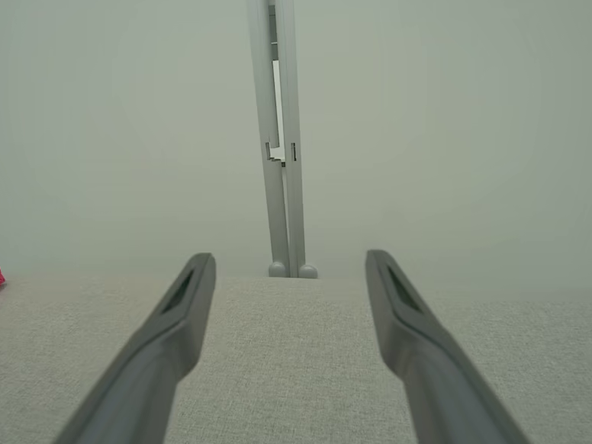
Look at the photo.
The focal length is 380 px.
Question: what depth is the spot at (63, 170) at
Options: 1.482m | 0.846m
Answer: 0.846m

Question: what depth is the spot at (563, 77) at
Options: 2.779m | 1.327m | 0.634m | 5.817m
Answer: 0.634m

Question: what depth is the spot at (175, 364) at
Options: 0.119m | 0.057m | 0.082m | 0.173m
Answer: 0.082m

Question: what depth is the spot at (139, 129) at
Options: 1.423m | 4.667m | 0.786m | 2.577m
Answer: 0.786m

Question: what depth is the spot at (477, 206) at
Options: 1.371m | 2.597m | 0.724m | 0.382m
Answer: 0.724m

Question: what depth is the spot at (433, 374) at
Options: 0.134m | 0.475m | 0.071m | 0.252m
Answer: 0.071m

